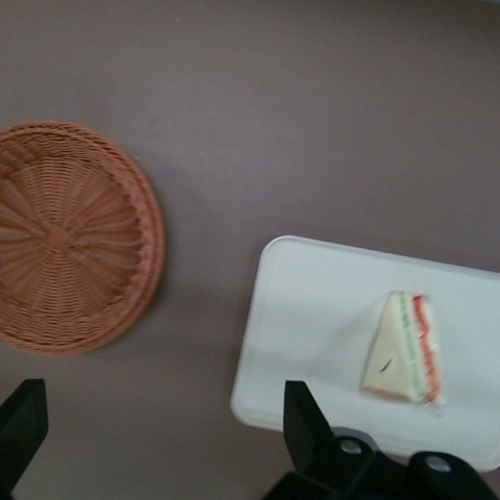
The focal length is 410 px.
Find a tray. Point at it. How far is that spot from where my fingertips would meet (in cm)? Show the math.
Where the fingertips would meet: pixel (168, 384), depth ≈ 16.3 cm
Tray: pixel (322, 292), depth ≈ 53.8 cm
Forward = object depth - fingertip depth = 53.8 - 16.3 = 37.5 cm
Right of the fingertips ≈ 17.7 cm
Down from the fingertips ≈ -0.4 cm
Total distance = sqrt(forward^2 + right^2 + down^2) = sqrt(37.5^2 + 17.7^2 + (-0.4)^2) = 41.5 cm
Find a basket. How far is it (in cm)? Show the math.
Position in the image: (53, 245)
Edge pixels: (51, 122), (51, 353)
Size in pixels = 353 - 122 = 231 px
Physical size ≈ 28.8 cm
Distance from the camera = focal length * physical size / size in pixels = 410 * 28.8 / 231 = 51.1 cm
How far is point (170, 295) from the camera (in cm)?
55.3
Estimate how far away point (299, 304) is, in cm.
54.1
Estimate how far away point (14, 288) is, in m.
0.55
